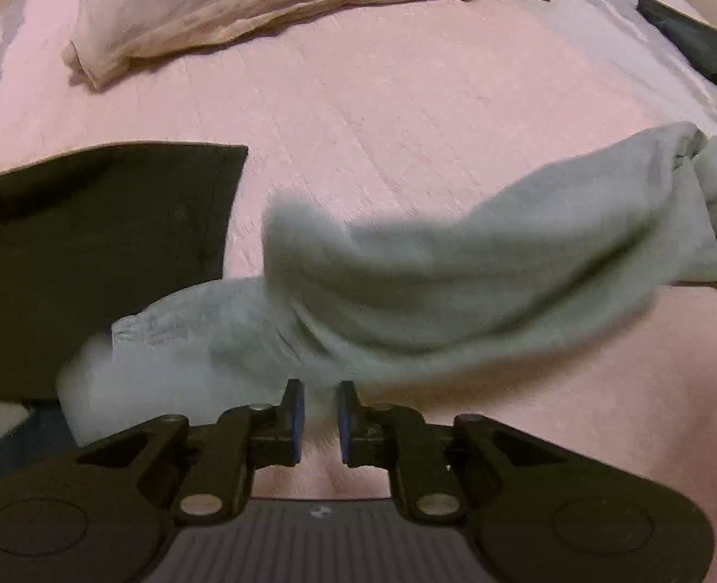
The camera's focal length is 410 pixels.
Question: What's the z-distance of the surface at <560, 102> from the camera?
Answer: Around 0.378 meters.

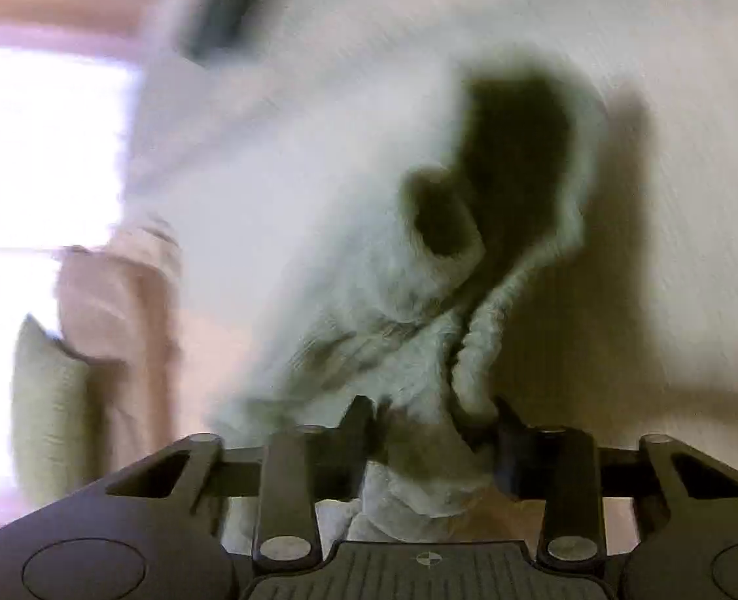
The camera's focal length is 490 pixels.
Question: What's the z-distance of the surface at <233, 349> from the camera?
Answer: Around 0.440 meters.

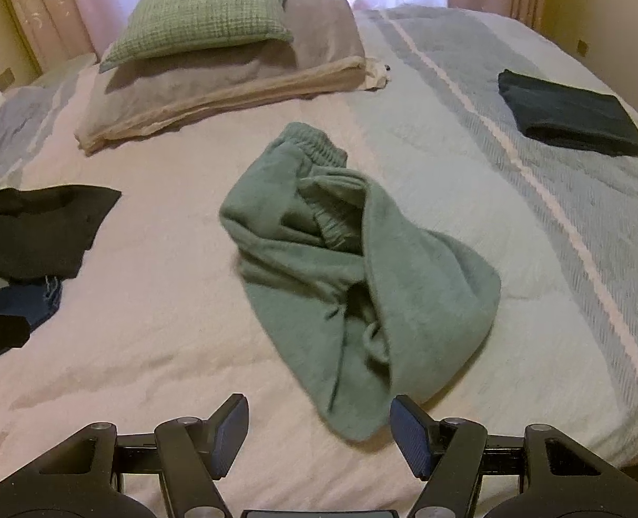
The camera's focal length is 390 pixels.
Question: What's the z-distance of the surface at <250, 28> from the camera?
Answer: Around 0.697 meters.

